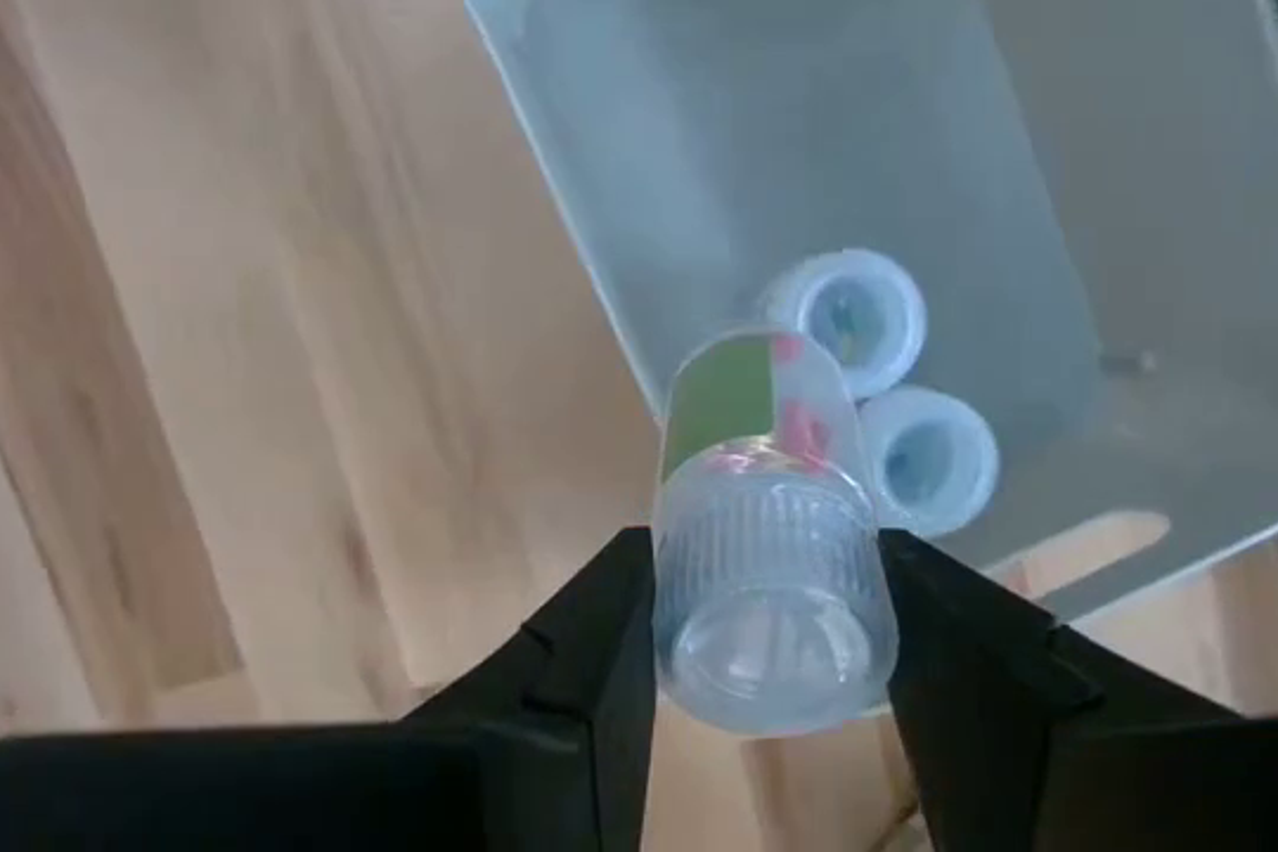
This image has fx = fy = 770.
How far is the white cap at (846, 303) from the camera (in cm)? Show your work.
Actual size ~ 3.2 cm
Edges: (802, 263), (912, 363)
Size in pixels = sqrt((912 - 802)**2 + (363 - 263)**2) = 149 px
Distance from the camera = focal length * actual size / size in pixels = 770 * 3.2 / 149 = 16.5 cm
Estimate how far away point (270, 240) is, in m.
0.210
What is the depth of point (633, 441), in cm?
22.3
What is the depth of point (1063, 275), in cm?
22.4
